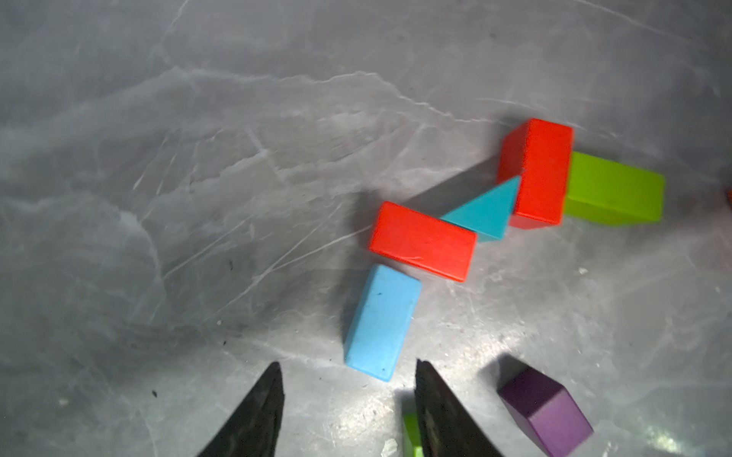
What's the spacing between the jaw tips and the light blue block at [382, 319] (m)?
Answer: 0.055 m.
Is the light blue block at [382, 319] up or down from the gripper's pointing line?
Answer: Down.
